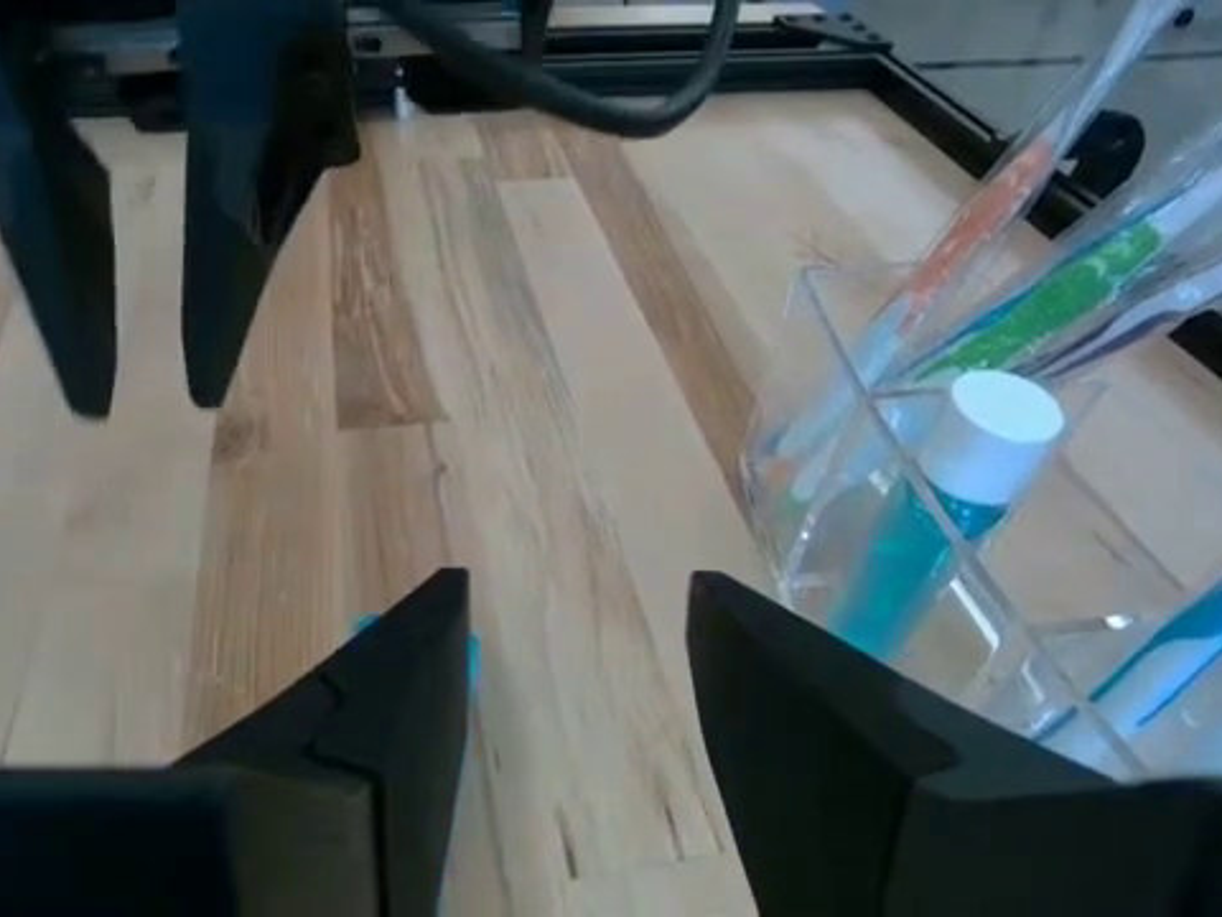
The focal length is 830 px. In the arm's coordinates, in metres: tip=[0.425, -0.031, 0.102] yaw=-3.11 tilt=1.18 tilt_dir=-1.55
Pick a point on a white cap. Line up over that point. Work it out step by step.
White cap: pixel (1001, 421)
Spot straight below the gripper: (536, 915)
Error right in the picture ~ 0.092 m
Error up in the picture ~ 0.062 m
Picture right, in the arm's axes = (cos(yaw), sin(yaw)) = (cos(-3.11), sin(-3.11)) = (-1.000, -0.032)
Picture up, in the arm's axes = (-sin(yaw), cos(yaw)) = (0.032, -1.000)
Move = error right * picture right + error up * picture up = 0.092 * (-1.000, -0.032) + 0.062 * (0.032, -1.000) = (-0.090, -0.065) m
New position = tip + move = (0.425, -0.031) + (-0.090, -0.065) = (0.335, -0.096) m
Length of the move = sqrt((-0.090)**2 + (-0.065)**2) = 0.111 m
Lined up before moving (within 0.02 m)? 0.111 >= 0.02, so no
